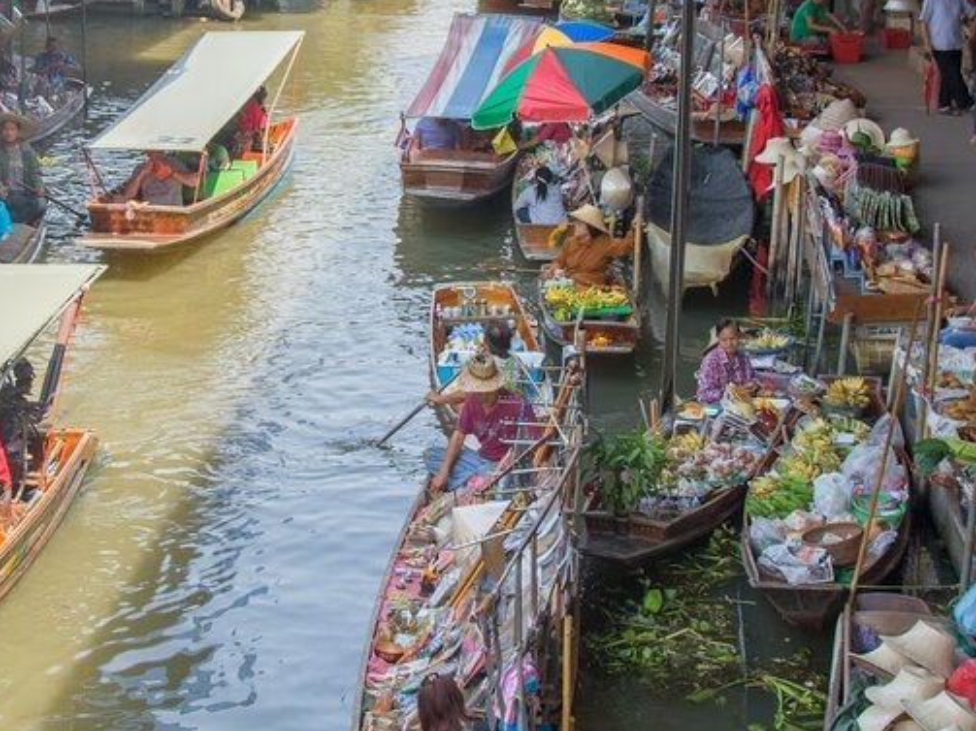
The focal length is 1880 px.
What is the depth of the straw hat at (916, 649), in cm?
835.9
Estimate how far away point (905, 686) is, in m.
7.996
